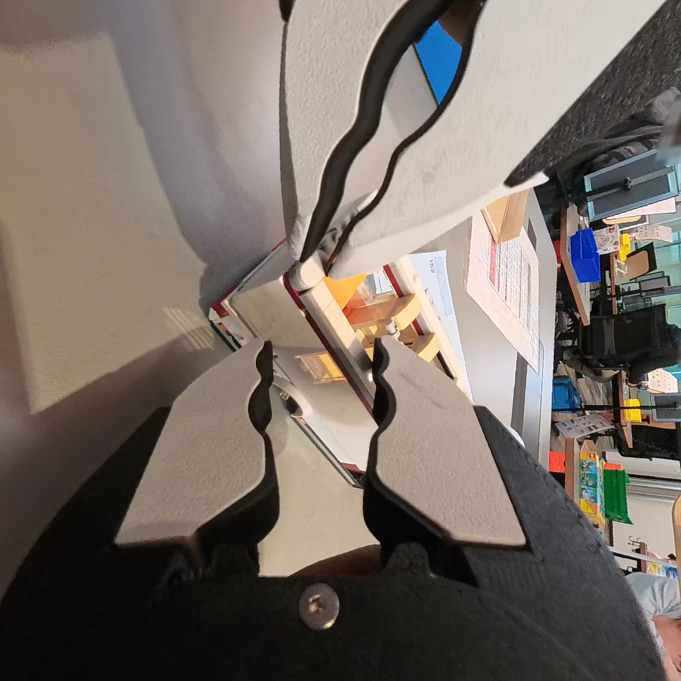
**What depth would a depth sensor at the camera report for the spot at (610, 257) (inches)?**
179.9 in

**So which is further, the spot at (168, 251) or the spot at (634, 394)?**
the spot at (634, 394)

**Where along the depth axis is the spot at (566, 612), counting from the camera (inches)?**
2.0 in

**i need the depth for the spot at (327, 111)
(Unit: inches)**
3.5 in

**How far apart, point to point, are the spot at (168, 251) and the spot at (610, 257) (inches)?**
222.9 in

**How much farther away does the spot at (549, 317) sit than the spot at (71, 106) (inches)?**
21.4 in

